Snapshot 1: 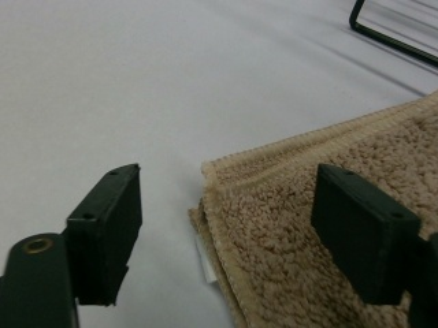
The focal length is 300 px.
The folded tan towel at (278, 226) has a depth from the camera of 9.8 centimeters.
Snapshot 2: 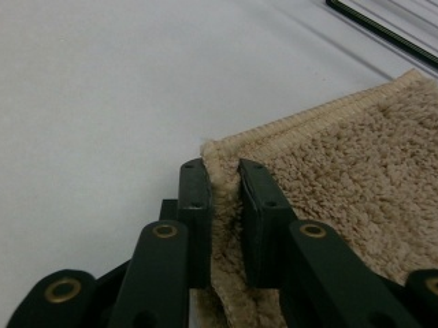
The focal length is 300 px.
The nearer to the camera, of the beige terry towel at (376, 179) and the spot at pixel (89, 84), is the beige terry towel at (376, 179).
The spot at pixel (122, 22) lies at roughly 14.6 centimeters from the camera.
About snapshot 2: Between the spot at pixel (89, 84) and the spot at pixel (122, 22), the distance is 4.1 centimeters.
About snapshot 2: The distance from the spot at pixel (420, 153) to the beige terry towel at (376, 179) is 2.3 centimeters.
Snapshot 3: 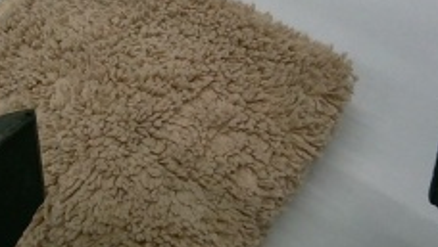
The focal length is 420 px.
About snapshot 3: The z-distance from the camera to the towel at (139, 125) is 12.4 centimeters.
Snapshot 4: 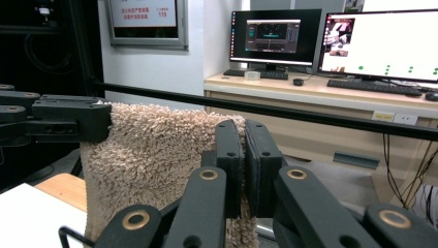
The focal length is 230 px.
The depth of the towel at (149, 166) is 14.5 centimeters.
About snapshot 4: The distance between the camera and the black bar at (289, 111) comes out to 95.6 centimeters.
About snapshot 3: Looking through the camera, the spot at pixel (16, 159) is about 7.5 centimeters away.
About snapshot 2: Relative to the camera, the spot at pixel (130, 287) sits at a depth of 4.9 centimeters.
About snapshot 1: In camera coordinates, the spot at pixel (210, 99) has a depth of 16.1 centimeters.
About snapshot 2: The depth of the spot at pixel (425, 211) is 10.2 centimeters.
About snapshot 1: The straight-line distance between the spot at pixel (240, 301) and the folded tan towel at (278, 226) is 2.6 centimeters.
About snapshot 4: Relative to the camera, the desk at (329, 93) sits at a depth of 116.8 centimeters.
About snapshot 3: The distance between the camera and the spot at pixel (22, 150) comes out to 7.7 centimeters.
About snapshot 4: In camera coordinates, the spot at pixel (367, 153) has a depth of 118.8 centimeters.
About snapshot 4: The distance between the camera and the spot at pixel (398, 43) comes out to 121.4 centimeters.
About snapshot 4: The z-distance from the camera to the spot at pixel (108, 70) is 173.6 centimeters.
